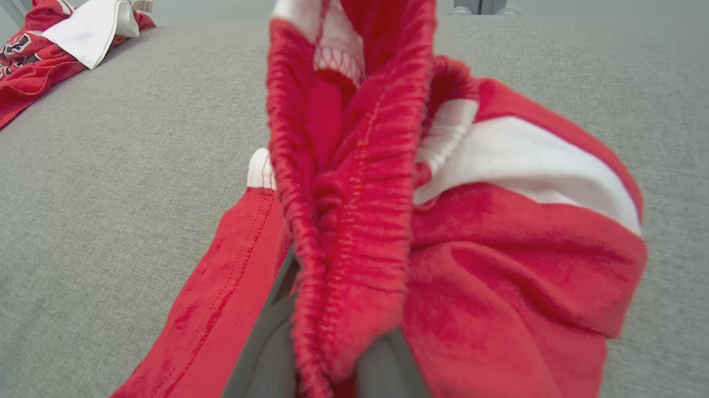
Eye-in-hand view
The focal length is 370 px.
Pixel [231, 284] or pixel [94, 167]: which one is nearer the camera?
Pretty sure it's pixel [231, 284].
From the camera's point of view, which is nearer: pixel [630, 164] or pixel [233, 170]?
pixel [630, 164]
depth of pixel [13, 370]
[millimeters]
176 millimeters, roughly.
